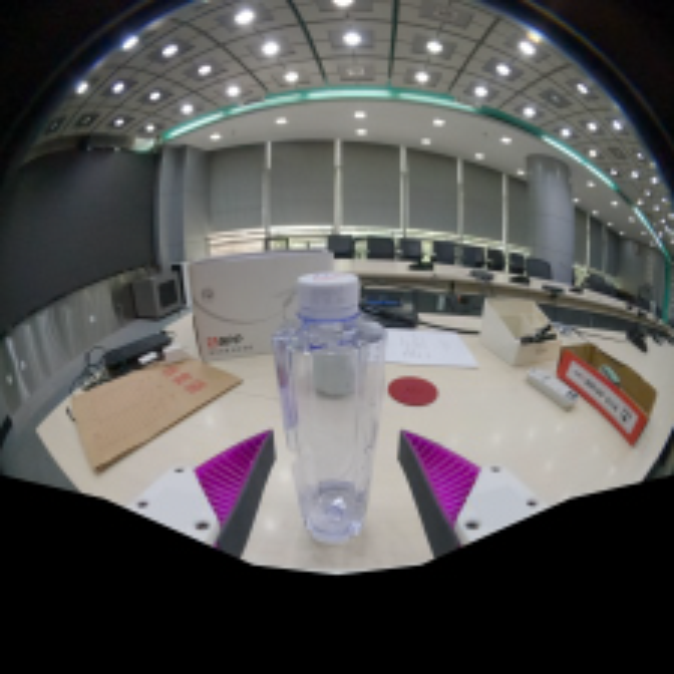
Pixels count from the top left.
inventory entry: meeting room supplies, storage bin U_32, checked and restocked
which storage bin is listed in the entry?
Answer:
bin U_32
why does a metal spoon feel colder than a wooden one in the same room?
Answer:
metal conducts heat away from your hand faster than wood does.
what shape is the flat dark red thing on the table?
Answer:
it's round, like a flat disc.
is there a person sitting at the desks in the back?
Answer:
no, nobody can be seen sitting there.
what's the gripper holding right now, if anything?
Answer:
nothing, its jaws are open
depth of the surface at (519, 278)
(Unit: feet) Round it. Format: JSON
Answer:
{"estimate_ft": 6}
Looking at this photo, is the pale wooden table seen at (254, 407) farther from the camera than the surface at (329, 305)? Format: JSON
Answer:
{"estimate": true}
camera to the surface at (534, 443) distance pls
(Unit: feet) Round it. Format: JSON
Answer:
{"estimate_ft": 1}
